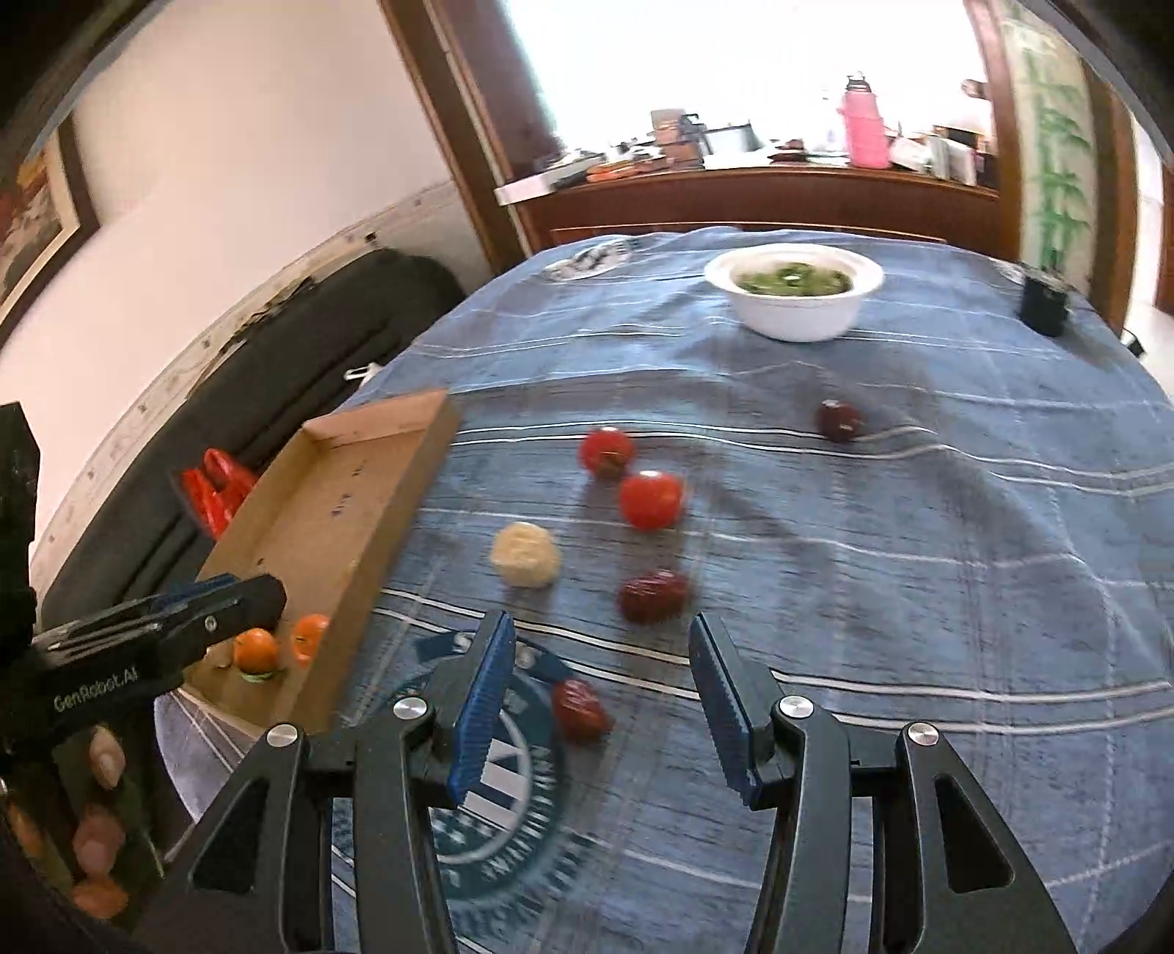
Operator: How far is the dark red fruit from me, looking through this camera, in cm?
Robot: 16.9cm.
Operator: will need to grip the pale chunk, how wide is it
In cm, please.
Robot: 3.7cm.
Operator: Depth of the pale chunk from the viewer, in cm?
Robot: 22.3cm.
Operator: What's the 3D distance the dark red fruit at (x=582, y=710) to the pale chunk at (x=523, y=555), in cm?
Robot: 8.5cm.
